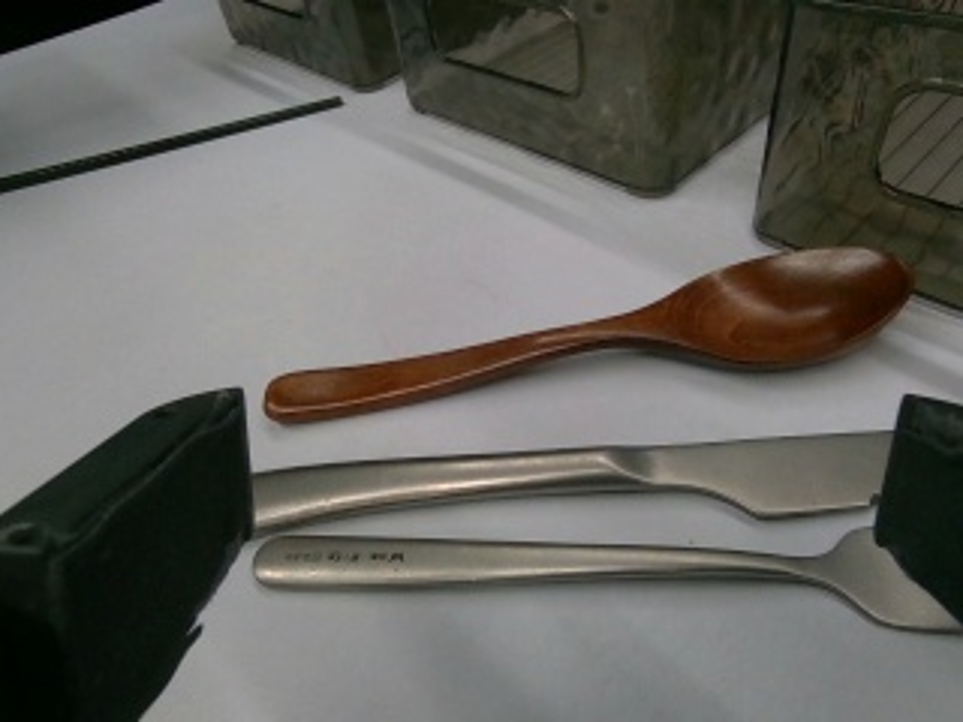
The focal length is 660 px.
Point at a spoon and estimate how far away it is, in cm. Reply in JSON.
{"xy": [780, 308], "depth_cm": 17.8}
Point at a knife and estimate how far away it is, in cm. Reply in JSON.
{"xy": [780, 476], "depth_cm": 15.5}
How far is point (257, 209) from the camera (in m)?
0.275
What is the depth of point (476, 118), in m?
0.287
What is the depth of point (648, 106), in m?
0.219
